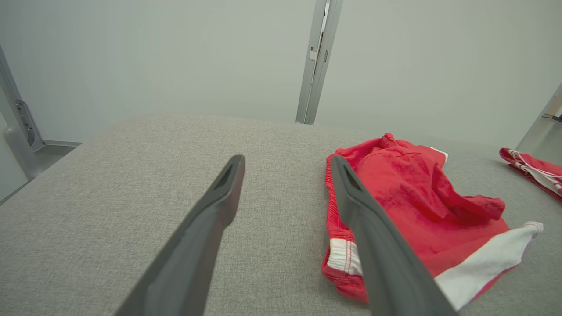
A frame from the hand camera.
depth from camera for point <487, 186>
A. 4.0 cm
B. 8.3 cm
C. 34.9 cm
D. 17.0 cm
C

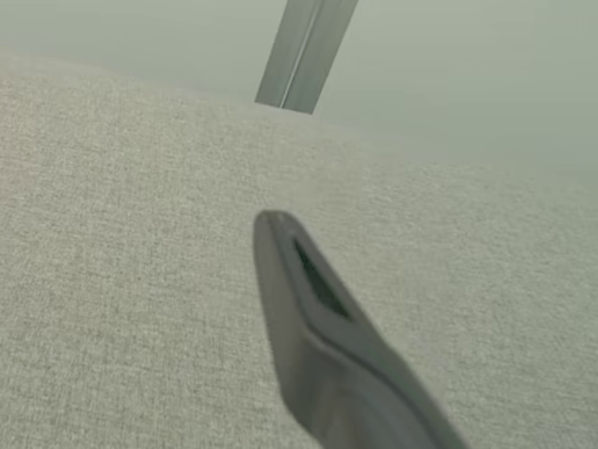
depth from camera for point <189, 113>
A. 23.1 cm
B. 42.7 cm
B

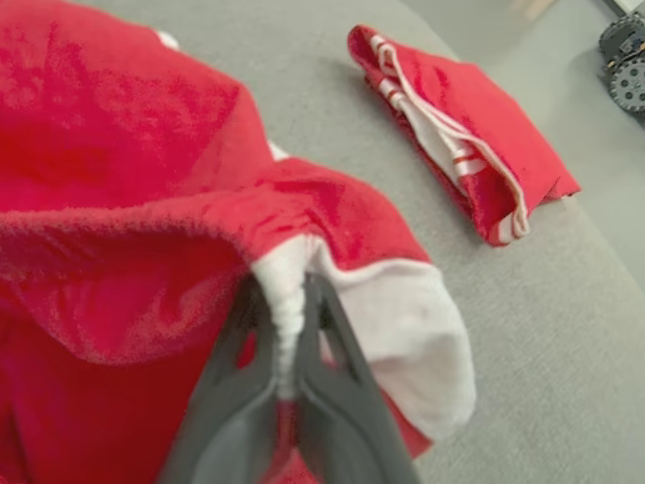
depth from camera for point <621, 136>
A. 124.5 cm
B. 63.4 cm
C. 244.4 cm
C

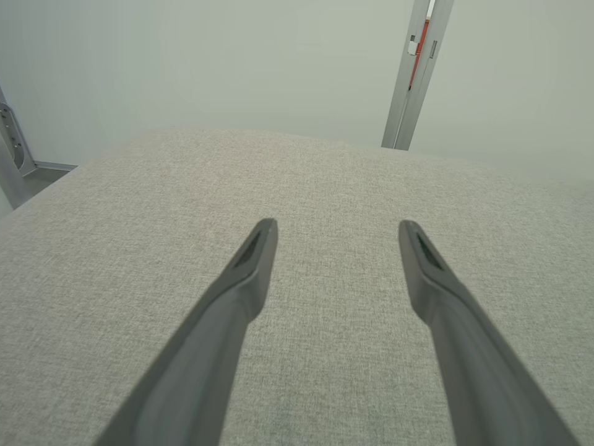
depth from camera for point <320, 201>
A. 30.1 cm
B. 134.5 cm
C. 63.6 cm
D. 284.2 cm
A

